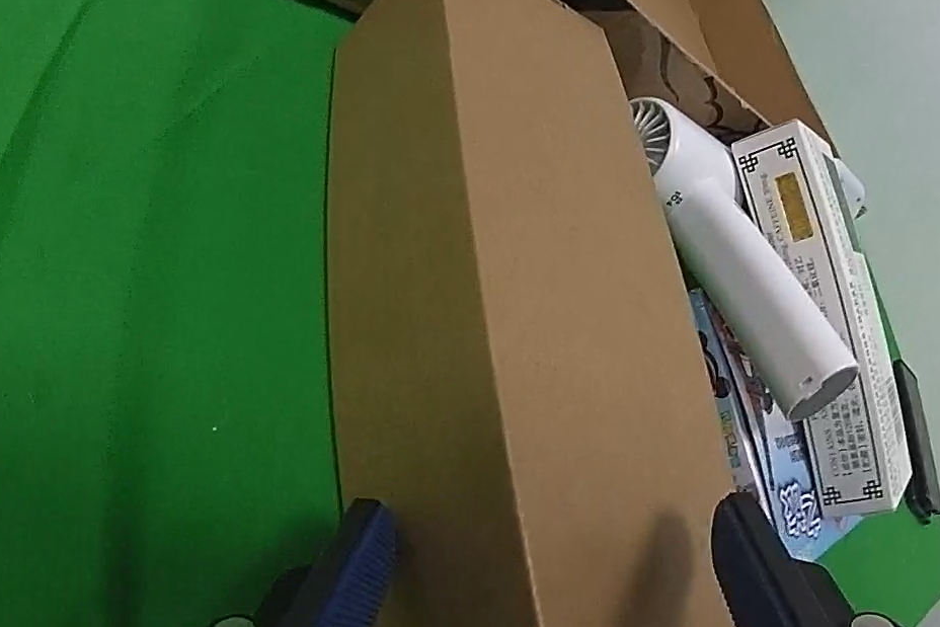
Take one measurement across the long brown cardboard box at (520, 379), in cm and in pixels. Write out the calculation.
Real span ≈ 9.4 cm
Edge pixels: (335, 407), (699, 353)
Span in pixels = √((699 − 335)² + (407 − 353)²) = 368 px
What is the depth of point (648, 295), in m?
0.158
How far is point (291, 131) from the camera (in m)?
0.171
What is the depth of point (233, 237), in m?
0.146
